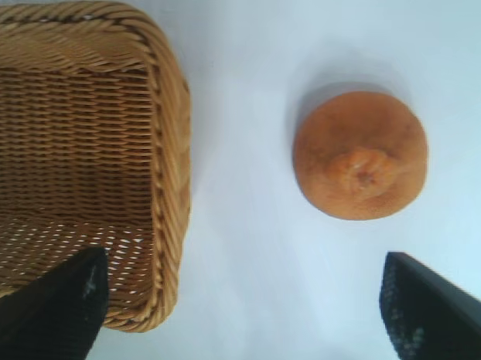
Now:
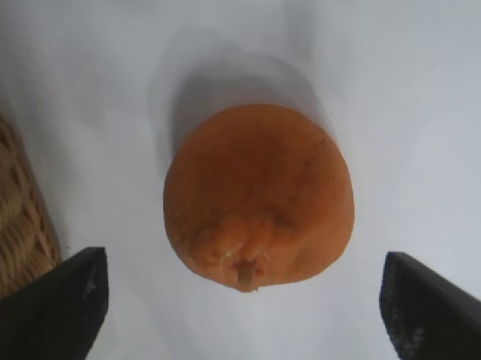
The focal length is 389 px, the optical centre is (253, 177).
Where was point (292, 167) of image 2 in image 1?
[398, 126]
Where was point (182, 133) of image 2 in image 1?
[307, 108]
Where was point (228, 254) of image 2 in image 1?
[356, 166]
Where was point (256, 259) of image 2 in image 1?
[373, 172]
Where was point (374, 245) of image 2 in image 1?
[433, 211]
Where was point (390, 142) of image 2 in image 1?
[456, 133]
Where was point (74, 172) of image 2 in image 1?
[219, 128]
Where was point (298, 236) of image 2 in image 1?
[400, 165]
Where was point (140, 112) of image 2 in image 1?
[281, 90]
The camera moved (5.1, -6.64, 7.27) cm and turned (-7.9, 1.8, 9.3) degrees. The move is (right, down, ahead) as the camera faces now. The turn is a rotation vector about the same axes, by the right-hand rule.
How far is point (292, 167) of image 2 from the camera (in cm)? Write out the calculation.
In image 1: (398, 126)
Lens distortion: small
With the camera's turn undone = (398, 126) rotated by (7.9, -1.8, -9.3) degrees = (374, 49)
Parallax in y = 49 - 167 = -118 px
Pixels from centre = 49 - 177 = -128 px
Depth = (focal length × move down - pixels from centre × move ahead) / parallax = (389 × (-6.64) - (-128) × 7.27) / (-118) = (-2582.96 - (-930.56)) / (-118) = -1652.4 / (-118) = 14.0 cm
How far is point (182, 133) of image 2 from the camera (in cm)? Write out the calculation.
In image 1: (307, 108)
Lens distortion: small
With the camera's turn undone = (307, 108) rotated by (7.9, -1.8, -9.3) degrees = (280, 44)
Parallax in x = 280 - 182 = 98 px
Pixels from centre = 280 - 253 = 27 px
Depth = (focal length × move right - pixels from centre × move ahead) / parallax = (389 × 5.1 - 27 × 7.27) / 98 = (1983.9 - 196.29) / 98 = 1787.61 / 98 = 18.2 cm
